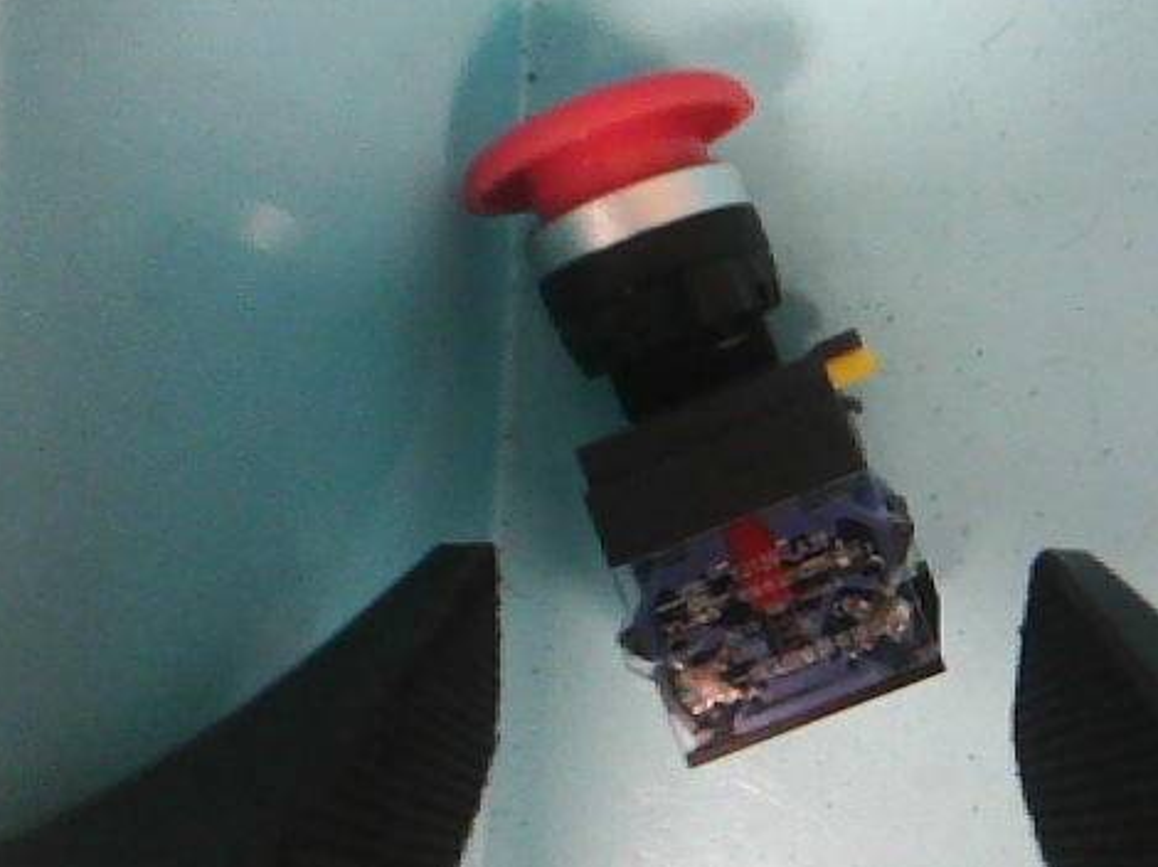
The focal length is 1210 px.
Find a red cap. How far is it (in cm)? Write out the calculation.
Pixel: (629, 131)
Edges: (466, 194), (748, 90)
Span in the image = √((748 − 466)² + (194 − 90)²) = 301 px
Actual span ≈ 3.7 cm
Distance = focal length × actual span ÷ span in the image = 1210 × 3.7 ÷ 301 = 14.9 cm
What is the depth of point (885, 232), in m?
0.18
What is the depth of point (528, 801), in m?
0.18
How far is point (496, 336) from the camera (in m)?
0.17
